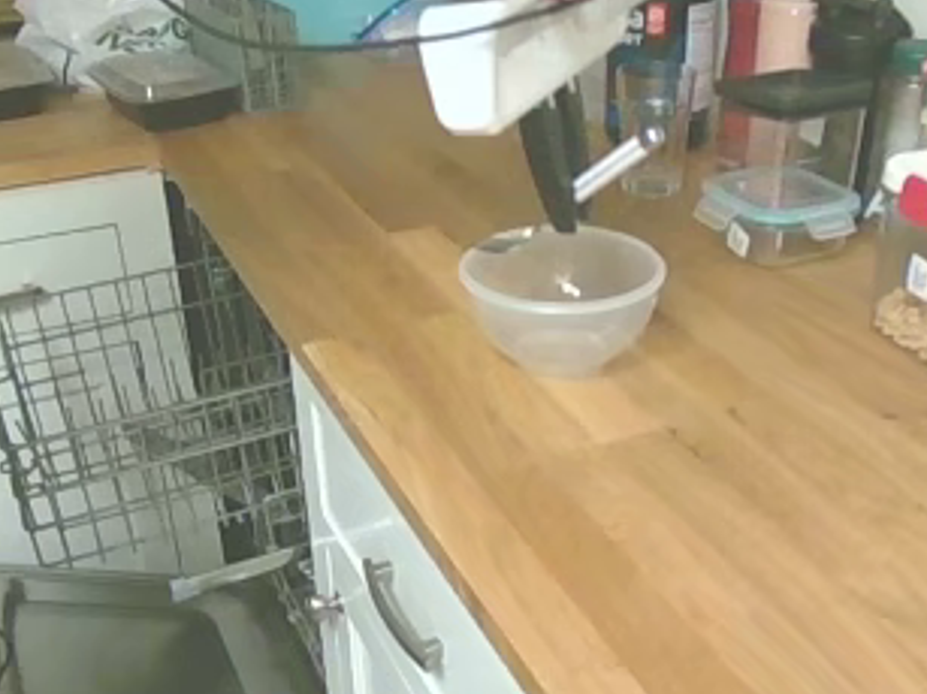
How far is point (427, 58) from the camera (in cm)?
69.9
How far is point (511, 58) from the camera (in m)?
0.714
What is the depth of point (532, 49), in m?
0.733
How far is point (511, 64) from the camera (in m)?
0.715
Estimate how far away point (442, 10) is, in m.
0.691
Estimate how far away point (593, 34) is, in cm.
79.5
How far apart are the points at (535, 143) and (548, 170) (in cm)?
2.1
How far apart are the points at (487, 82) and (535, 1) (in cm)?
8.0
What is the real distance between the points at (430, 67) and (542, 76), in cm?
8.0
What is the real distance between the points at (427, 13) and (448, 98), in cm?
5.0
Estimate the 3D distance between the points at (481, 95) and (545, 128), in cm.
9.1
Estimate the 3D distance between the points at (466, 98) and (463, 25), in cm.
4.1
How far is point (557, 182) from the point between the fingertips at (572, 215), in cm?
3.5
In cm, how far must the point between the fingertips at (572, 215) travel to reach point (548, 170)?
4.4
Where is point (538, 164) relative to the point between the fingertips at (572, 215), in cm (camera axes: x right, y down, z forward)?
-2.4, -3.1, -3.1
